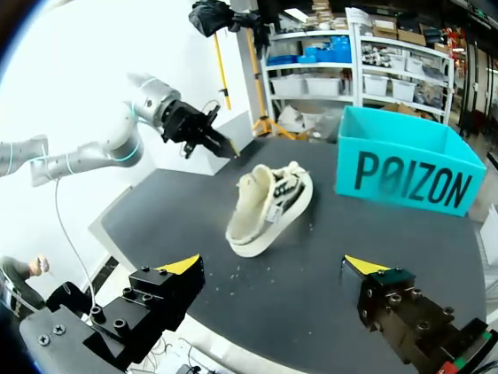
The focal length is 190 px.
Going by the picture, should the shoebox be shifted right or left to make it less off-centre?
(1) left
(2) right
(1)
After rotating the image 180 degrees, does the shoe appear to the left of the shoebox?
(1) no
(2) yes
(1)
